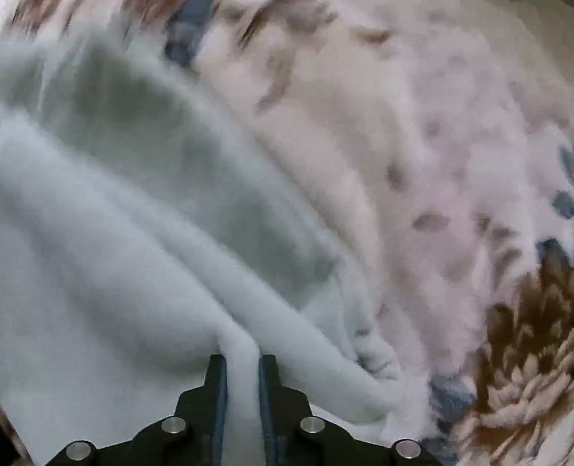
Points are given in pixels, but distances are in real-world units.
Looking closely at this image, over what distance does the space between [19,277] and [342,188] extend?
0.179 meters

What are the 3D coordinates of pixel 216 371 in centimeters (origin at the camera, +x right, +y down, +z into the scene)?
(-2.3, 4.7, 9.7)

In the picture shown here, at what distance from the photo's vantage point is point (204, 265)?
4.81 inches

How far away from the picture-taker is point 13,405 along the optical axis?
0.372ft

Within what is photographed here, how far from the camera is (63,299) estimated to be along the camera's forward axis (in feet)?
0.403

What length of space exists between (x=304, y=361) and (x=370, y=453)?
0.051 m

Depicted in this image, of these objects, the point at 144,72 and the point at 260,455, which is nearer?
the point at 260,455

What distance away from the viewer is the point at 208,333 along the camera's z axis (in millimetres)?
110

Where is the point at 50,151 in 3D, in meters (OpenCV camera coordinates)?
(-0.125, -0.051, 0.131)

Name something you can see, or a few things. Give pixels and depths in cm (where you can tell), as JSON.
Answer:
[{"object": "bedspread", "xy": [446, 192]}, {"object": "pants", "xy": [91, 243], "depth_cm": 11.8}]

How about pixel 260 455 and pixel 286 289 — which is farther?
pixel 286 289

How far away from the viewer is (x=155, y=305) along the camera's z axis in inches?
4.42

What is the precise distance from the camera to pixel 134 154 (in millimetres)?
142

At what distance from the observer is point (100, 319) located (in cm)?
11.9

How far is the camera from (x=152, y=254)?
0.118 m

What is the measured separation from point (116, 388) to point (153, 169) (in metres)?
0.109

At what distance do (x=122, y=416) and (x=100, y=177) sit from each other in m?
0.118
